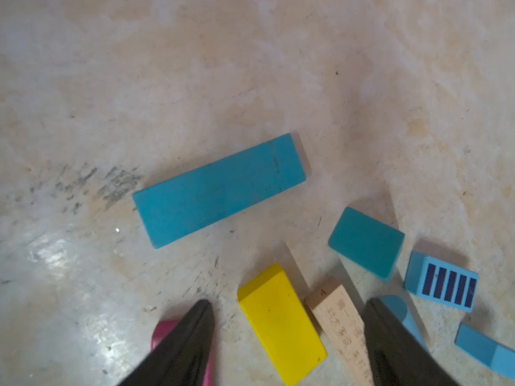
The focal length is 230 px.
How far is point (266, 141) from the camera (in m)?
0.151
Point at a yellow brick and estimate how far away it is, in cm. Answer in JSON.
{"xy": [280, 325], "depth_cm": 13.4}
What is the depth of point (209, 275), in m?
0.138
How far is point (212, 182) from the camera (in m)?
0.127
